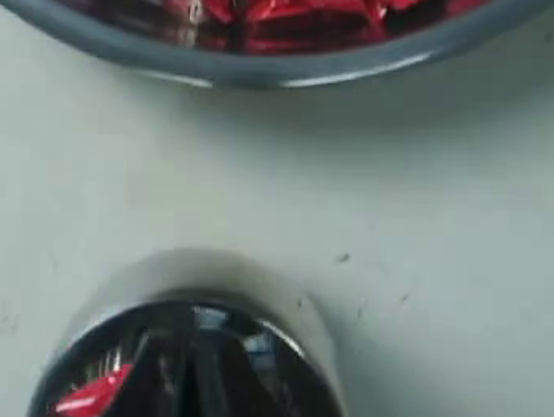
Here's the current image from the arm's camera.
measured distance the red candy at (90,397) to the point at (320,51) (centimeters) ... 9.9
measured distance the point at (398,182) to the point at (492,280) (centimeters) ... 3.9
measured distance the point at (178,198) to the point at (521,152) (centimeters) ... 10.0
